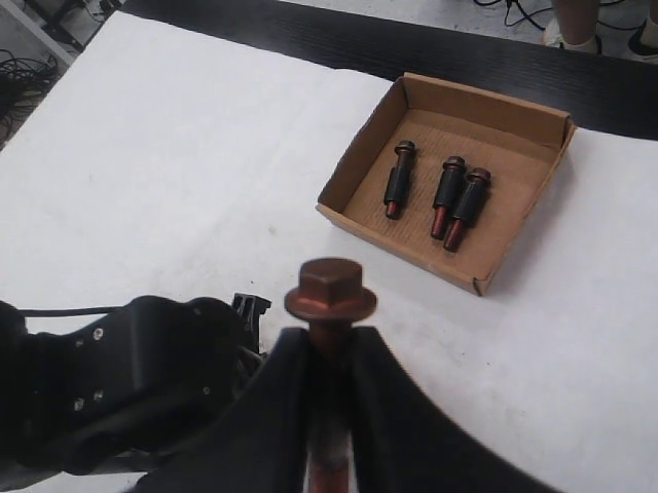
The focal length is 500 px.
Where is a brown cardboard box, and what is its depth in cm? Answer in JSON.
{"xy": [504, 143], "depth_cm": 43.9}
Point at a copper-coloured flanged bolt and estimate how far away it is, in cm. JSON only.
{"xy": [329, 293], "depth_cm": 10.3}
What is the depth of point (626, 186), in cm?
38.9
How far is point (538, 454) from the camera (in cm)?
33.5
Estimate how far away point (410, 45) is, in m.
0.531
